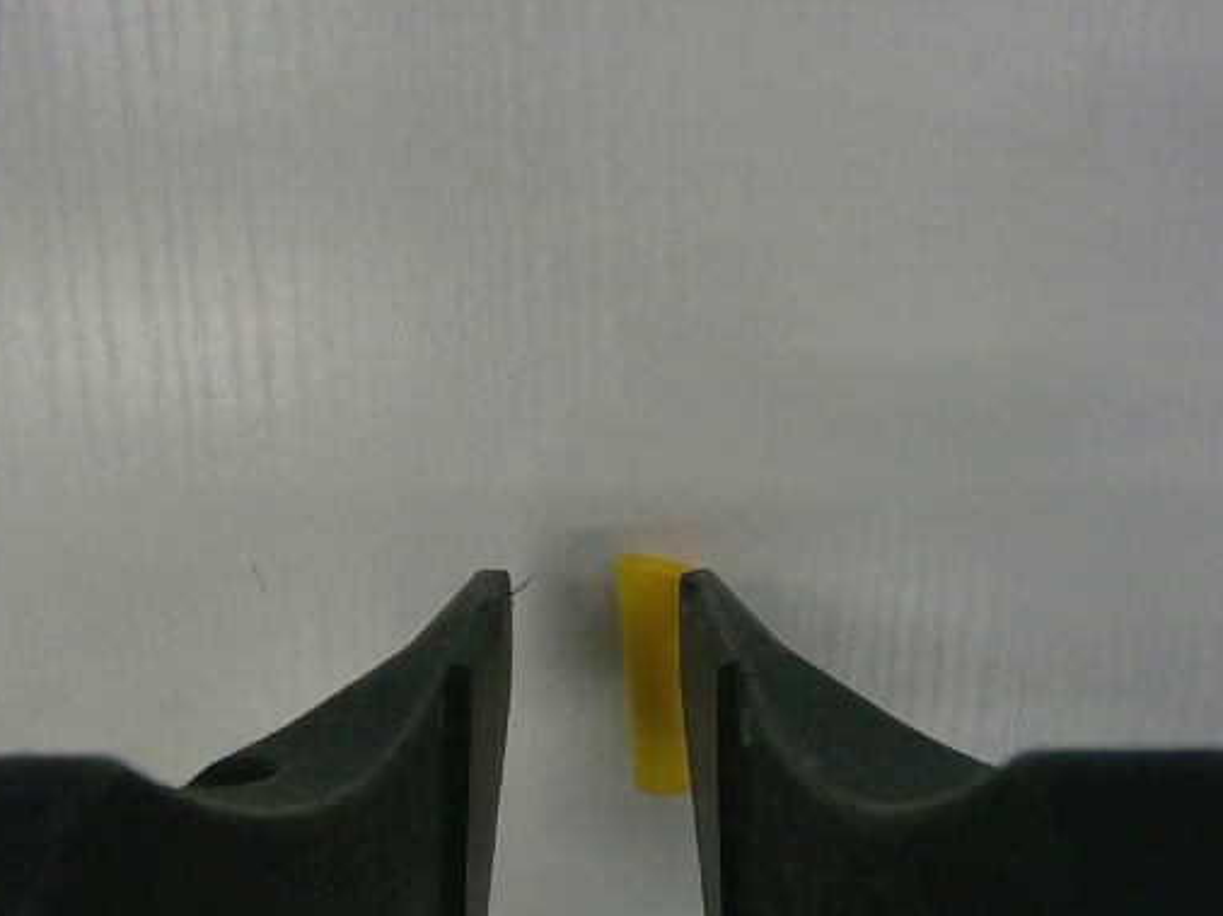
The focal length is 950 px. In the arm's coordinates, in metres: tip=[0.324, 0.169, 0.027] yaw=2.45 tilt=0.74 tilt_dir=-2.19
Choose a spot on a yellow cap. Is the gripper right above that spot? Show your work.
Yellow cap: pixel (646, 578)
Where the gripper would land: (599, 569)
Offset right in the image ≈ 0.008 m
Offset up in the image ≈ -0.001 m
Image right, in the arm's axes = (cos(yaw), sin(yaw)) = (cos(2.45), sin(2.45)) = (-0.770, 0.638)
Image up, in the arm's axes = (-sin(yaw), cos(yaw)) = (-0.638, -0.770)
Move = offset right · image right + offset up · image up = 0.008 · (-0.770, 0.638) + (-0.001) · (-0.638, -0.770) = (-0.006, 0.006) m
Goal = tip + move = (0.324, 0.169) + (-0.006, 0.006) = (0.318, 0.175) m
Length of the move = √((-0.006)² + 0.006²) = 0.008 m
Lined up (within 0.02 m)? 0.008 < 0.02, so yes
